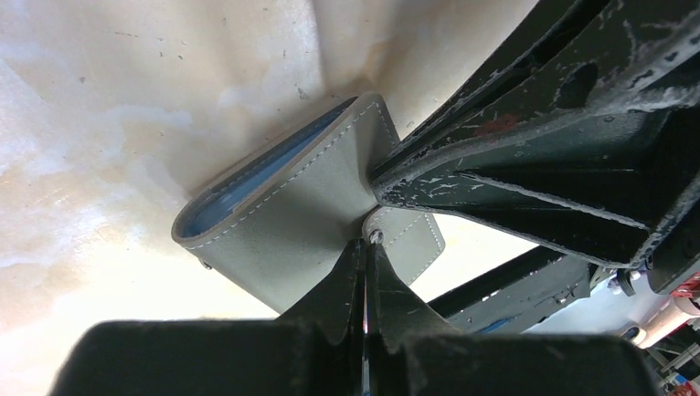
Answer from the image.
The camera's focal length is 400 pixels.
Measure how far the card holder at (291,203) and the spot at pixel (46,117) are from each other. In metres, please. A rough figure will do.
0.07 m
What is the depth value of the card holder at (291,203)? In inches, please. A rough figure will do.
5 in
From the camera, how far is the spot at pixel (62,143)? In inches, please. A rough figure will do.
4 in
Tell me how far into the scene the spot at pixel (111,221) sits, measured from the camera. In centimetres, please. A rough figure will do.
12 cm
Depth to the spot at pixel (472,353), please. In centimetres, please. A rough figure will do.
3 cm
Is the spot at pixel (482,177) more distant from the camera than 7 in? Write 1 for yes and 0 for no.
0
